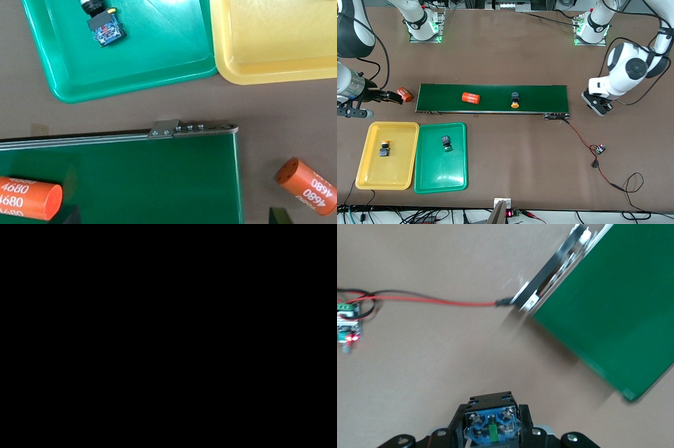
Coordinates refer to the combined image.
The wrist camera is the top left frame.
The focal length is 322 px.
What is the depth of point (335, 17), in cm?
41.7
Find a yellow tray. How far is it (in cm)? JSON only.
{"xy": [279, 22], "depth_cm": 42.5}
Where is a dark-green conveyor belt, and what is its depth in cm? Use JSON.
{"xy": [138, 180], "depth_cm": 42.6}
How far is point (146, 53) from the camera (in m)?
0.452
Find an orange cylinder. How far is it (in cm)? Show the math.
Pixel: (23, 198)
Opposite edges: (21, 216), (27, 180)
Size in the image = √((27 − 21)² + (216 − 180)²) = 36 px
Physical size ≈ 4.6 cm
Depth = focal length × physical size / size in the image = 322 × 4.6 / 36 = 41.1 cm
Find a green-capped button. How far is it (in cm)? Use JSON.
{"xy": [100, 16], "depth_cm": 41.7}
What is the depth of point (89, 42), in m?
0.456
